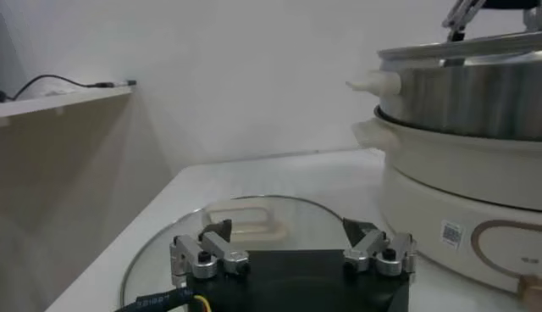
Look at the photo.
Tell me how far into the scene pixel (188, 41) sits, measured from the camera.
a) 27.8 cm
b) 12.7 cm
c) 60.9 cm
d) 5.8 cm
c)
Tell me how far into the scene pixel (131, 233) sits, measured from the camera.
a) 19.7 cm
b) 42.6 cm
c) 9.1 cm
b)
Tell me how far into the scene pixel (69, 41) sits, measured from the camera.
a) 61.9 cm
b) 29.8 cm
a)
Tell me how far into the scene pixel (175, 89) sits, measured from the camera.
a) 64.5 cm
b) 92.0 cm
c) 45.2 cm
a)
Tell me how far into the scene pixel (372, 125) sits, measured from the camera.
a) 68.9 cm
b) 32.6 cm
b)
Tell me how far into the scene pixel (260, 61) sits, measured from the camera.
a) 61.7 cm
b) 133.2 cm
a)
